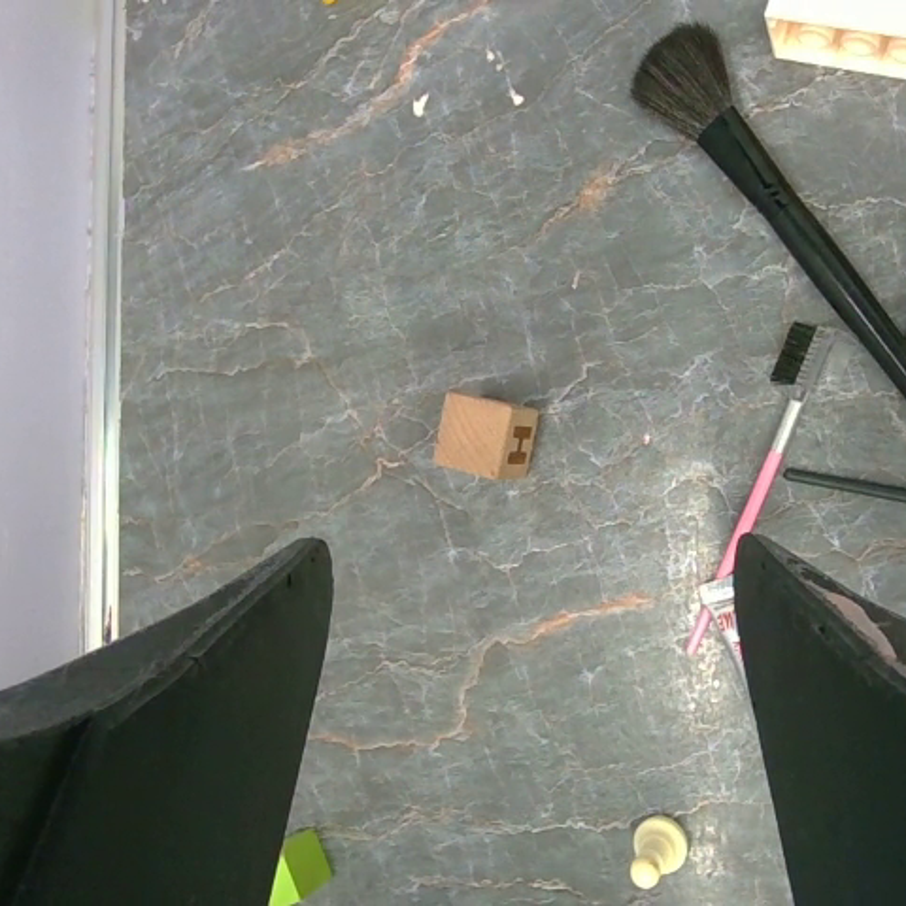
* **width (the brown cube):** 1.5 inches.
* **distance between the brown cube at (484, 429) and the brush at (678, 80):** 6.0 inches.
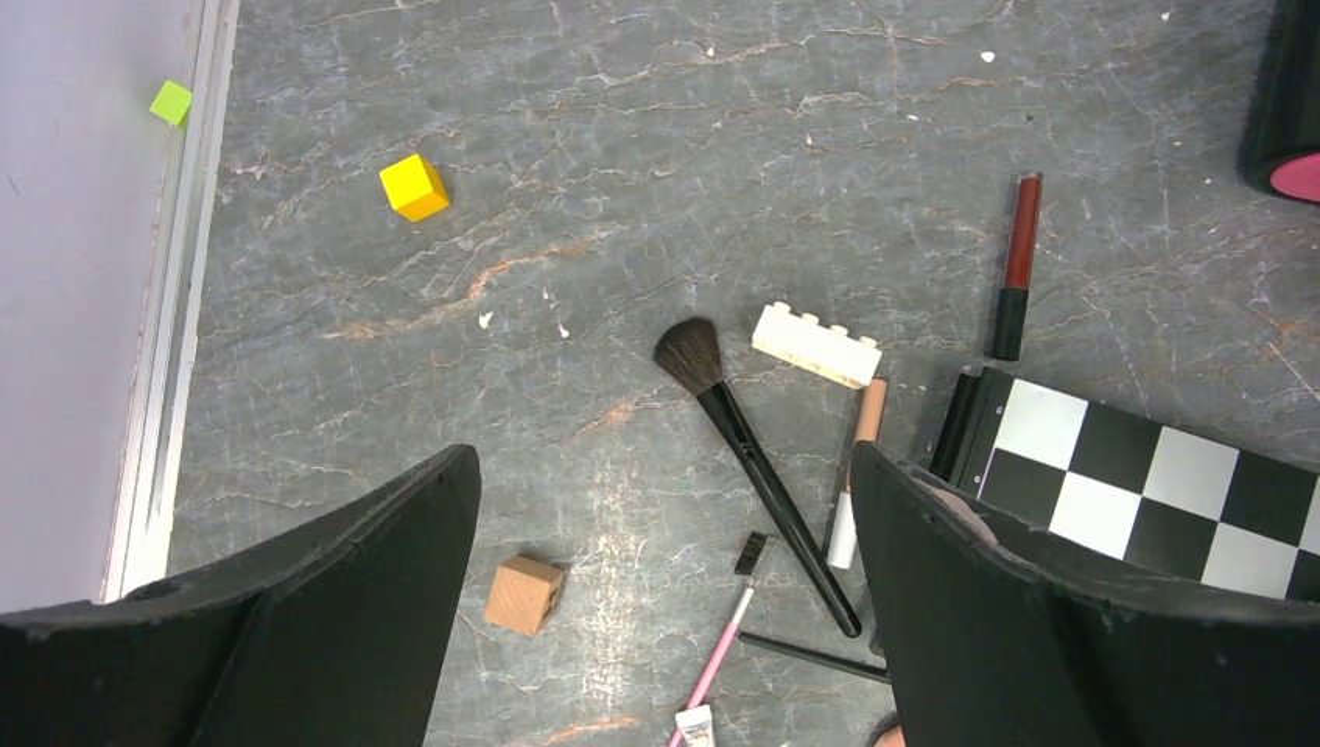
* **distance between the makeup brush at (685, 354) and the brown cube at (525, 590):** 5.9 inches.
